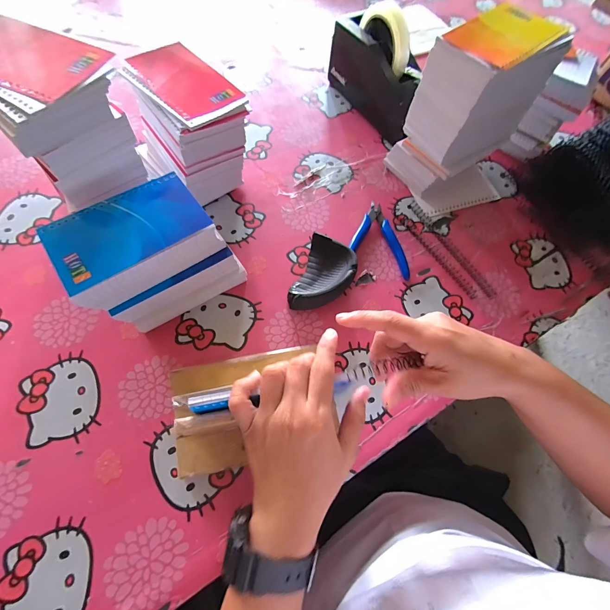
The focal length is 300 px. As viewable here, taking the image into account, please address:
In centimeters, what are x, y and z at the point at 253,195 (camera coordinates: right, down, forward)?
(-7.3, -15.5, 43.2)

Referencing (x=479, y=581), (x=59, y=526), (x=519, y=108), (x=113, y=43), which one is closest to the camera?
(x=479, y=581)

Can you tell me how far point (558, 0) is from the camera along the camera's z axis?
74.2 centimetres

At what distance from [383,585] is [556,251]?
0.46 metres

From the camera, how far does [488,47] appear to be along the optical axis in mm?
312

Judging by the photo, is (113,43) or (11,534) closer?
(11,534)

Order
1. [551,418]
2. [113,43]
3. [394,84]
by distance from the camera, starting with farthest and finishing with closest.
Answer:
[113,43] → [394,84] → [551,418]

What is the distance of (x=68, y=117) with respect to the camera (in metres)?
0.25

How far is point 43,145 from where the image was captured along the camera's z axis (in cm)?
25.0

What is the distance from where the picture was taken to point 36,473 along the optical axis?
0.931 ft

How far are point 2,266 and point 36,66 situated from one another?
9.29 inches

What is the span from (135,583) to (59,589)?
0.198 ft

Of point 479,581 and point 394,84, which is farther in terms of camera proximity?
point 394,84

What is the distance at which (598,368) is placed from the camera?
4.022ft

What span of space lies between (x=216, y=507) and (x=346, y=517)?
0.524ft

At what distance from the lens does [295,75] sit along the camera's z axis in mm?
548

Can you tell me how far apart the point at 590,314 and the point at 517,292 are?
4.424ft

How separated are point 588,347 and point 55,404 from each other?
1743 mm

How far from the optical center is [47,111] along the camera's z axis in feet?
0.78

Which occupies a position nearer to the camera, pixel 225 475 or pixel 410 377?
pixel 410 377

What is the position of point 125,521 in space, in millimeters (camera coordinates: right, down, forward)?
(-162, 196, 275)

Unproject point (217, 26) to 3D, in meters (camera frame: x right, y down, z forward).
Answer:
(-0.179, -0.567, 0.617)

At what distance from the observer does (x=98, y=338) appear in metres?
0.34
